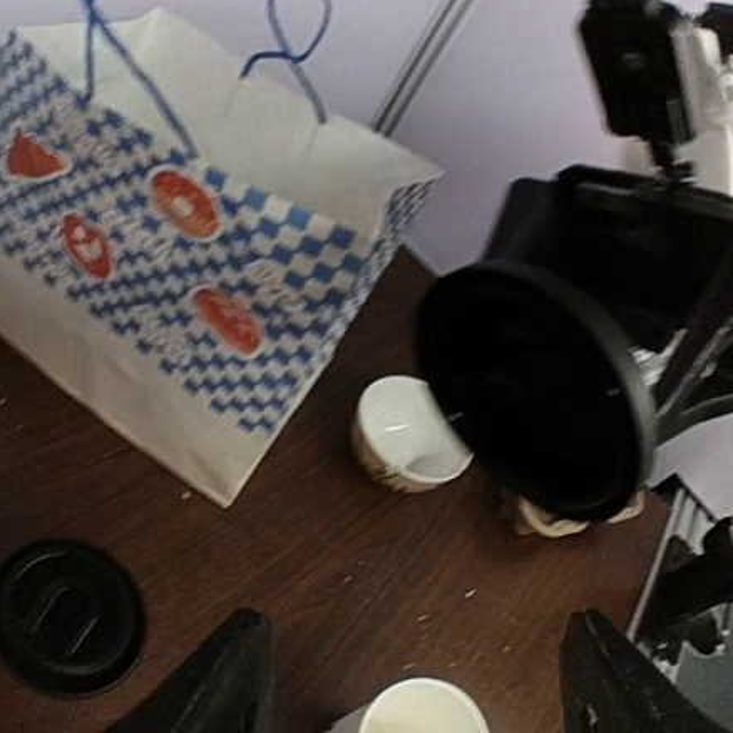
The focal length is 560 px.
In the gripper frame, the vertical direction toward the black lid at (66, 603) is down.
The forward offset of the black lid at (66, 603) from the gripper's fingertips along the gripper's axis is 9 cm.
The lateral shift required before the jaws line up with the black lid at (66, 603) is 18 cm to the left.
